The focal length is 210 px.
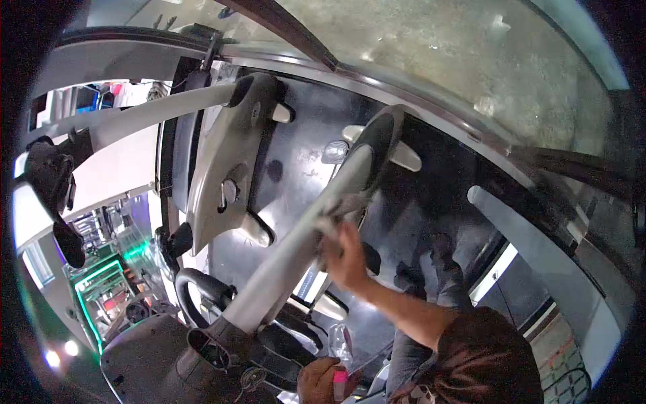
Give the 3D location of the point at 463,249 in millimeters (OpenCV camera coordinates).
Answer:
(781, 269, 1037)

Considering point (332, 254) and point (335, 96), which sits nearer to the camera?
point (332, 254)

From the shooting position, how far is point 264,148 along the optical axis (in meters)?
1.286

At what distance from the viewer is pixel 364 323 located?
1.641m

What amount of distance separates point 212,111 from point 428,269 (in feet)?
5.838

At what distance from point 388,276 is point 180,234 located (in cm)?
127.9

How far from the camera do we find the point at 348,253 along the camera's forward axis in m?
0.374

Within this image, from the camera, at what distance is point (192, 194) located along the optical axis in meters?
0.978

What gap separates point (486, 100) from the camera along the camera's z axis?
0.721 meters

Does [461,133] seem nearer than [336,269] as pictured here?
No

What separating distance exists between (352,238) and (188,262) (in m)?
2.472

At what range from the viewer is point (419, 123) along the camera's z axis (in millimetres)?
901

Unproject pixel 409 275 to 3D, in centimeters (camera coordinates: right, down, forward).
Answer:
(47.9, 44.6, 117.1)

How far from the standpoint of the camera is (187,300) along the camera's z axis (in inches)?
13.45

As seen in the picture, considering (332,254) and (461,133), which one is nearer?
(332,254)

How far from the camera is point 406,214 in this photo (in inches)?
44.50

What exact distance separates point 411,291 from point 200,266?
2.200 metres

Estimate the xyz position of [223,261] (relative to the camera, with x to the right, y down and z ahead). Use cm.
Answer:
(-112.9, 59.8, 187.6)

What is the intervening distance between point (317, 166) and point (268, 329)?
1.062 meters

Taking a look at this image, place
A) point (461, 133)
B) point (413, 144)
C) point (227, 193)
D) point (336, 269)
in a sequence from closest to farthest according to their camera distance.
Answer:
point (336, 269)
point (461, 133)
point (413, 144)
point (227, 193)

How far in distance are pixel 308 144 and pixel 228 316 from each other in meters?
1.096

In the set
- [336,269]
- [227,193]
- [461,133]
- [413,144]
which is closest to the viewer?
[336,269]

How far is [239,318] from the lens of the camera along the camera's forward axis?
0.822ft
